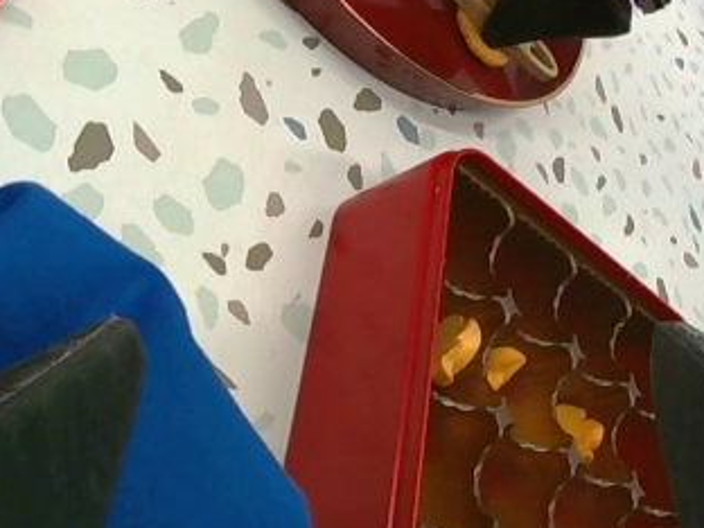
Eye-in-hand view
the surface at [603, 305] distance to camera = 0.381 m
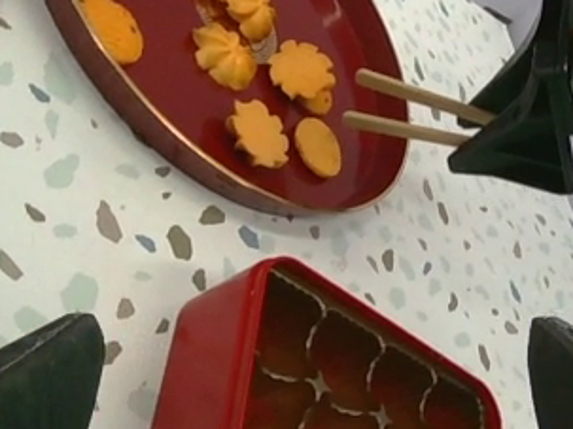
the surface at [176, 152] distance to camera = 0.382 m
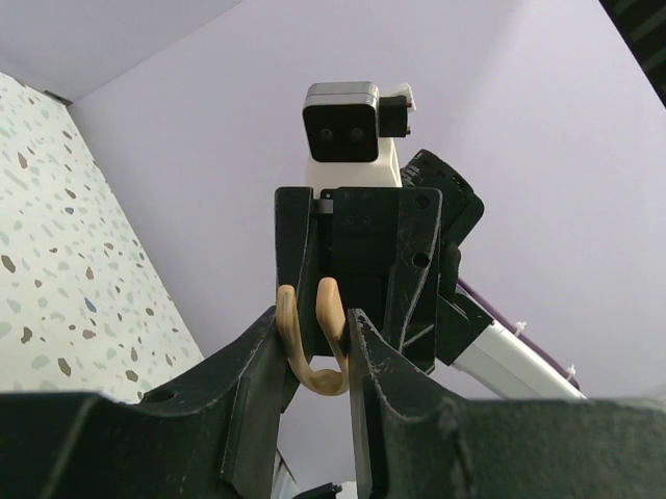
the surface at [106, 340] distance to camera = 0.485 m
